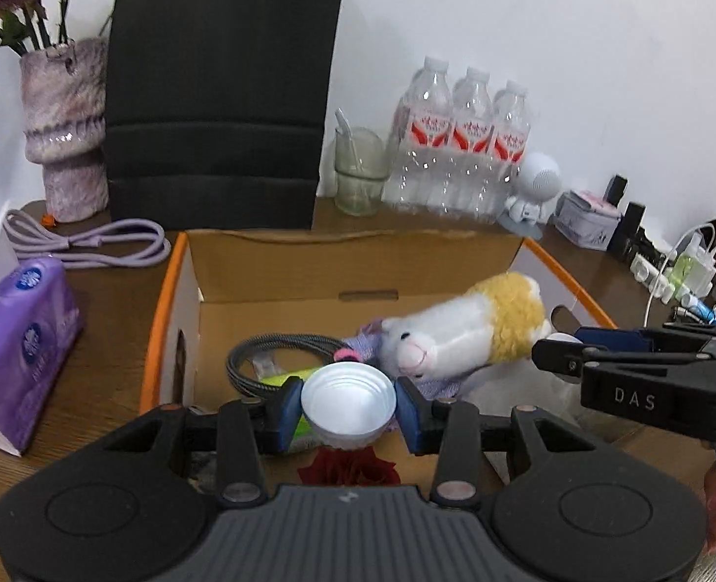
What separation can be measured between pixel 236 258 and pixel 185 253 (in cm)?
4.5

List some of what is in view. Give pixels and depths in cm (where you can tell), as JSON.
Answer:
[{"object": "cardboard box", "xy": [183, 304], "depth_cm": 23.1}, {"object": "red flower", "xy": [346, 466], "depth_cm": 17.5}, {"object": "small white cup", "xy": [349, 398], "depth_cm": 13.1}, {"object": "purple tissue pack", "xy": [17, 338]}, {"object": "coiled dark cable", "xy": [264, 353]}]

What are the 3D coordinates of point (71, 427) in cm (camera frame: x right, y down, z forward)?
(-19.6, 9.3, 18.2)

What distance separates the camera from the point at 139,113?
1.021 feet

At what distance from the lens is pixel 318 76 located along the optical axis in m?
0.332

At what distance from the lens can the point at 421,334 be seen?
23.2 cm

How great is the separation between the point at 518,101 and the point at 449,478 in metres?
0.535

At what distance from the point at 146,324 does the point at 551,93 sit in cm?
63.1

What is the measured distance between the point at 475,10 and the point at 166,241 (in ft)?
1.655

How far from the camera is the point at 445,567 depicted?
0.133 feet

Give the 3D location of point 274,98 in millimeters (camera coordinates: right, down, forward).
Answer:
(-86, -202, 339)

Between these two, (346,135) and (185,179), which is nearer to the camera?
(185,179)

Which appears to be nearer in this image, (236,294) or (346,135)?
(236,294)

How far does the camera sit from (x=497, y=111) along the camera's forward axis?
0.458m

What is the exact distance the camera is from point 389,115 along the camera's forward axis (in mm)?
476

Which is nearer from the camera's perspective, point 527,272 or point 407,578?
point 407,578

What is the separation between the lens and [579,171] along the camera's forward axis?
1.838ft

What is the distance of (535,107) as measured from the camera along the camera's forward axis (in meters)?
0.483
